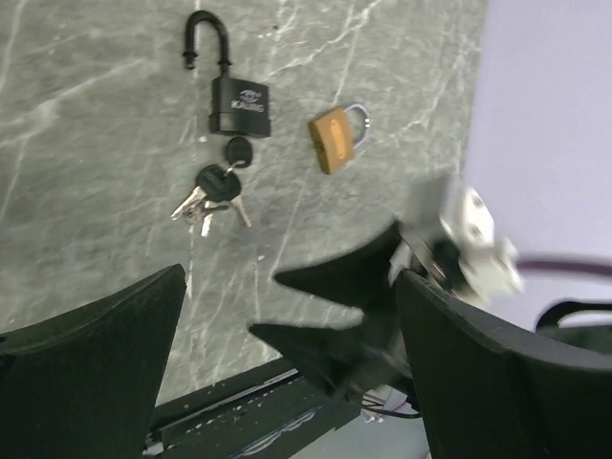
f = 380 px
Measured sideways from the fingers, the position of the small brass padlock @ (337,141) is 41mm right.
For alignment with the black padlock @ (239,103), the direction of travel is left.
